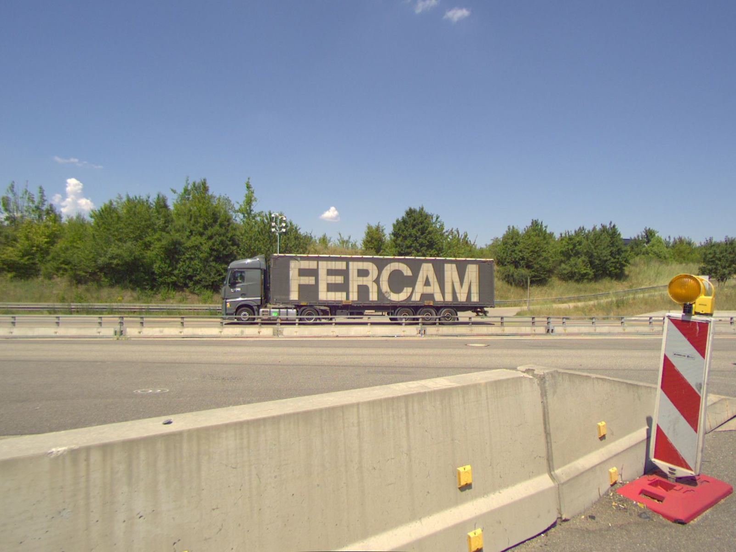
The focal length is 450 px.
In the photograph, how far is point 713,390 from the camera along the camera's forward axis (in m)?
6.57

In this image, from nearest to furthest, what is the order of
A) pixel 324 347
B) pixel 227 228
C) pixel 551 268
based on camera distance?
pixel 324 347 → pixel 227 228 → pixel 551 268

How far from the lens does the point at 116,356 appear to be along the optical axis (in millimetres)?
9666

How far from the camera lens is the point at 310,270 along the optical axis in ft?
86.7

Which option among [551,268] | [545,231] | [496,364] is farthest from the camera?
[545,231]

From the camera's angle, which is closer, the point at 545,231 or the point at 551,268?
the point at 551,268

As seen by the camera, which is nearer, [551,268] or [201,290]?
[201,290]

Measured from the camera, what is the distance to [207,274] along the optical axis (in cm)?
3865

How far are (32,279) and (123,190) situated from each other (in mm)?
10188

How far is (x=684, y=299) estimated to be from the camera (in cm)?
4441

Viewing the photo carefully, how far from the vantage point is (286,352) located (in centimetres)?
1112

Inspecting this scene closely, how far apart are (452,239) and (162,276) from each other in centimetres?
3191

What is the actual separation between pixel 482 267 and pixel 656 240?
64289mm

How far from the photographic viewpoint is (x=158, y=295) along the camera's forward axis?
37.0 meters

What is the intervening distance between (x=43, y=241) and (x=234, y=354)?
38.3 metres

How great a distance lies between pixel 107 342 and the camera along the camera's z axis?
44.7 ft

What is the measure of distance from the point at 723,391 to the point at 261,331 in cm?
1483

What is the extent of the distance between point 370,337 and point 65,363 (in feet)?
31.0

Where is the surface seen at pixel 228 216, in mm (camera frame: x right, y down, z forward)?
(-12685, -5164, 40775)

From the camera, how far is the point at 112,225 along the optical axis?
37530 mm

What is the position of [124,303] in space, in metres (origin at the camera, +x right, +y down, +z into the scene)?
(-17.86, 1.97, 32.69)

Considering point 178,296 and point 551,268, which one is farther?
point 551,268

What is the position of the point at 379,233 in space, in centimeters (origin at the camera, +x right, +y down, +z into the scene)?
(130, -478, 5287)
